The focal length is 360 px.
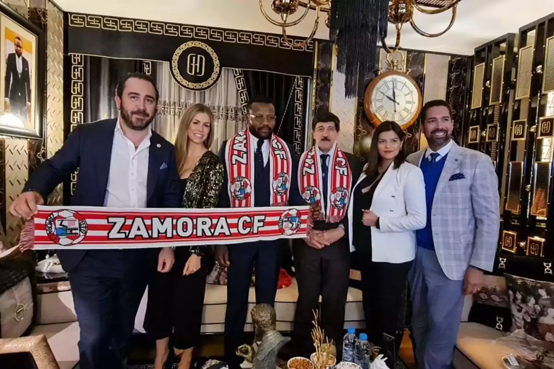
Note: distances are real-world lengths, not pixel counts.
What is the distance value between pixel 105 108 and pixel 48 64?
23.2 inches

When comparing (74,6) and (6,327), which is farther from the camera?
(74,6)

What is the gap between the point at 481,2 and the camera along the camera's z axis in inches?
111

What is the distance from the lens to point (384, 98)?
148 inches

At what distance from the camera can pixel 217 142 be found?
3783mm

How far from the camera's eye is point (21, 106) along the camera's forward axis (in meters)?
2.68

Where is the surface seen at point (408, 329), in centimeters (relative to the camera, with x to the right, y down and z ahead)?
(103, 114, 283)

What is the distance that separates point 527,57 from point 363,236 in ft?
8.25

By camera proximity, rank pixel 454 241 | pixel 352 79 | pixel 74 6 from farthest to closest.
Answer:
1. pixel 74 6
2. pixel 454 241
3. pixel 352 79

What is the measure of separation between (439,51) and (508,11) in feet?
3.35

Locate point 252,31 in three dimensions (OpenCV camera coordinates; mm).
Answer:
(-250, -1579, 3709)

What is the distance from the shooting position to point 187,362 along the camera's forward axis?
225 centimetres

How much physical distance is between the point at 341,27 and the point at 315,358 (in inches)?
62.2

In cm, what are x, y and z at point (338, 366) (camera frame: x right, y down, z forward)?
(29, 87, 171)

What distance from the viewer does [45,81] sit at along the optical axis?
310 cm

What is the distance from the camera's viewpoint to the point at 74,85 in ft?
11.4

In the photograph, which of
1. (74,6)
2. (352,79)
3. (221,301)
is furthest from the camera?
(74,6)

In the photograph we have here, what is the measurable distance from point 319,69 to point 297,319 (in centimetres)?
257

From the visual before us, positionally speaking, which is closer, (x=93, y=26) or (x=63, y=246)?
(x=63, y=246)

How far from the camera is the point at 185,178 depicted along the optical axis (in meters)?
2.13

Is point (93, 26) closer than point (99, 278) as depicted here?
No

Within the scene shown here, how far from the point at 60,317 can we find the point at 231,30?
293 cm

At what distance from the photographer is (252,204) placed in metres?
2.24
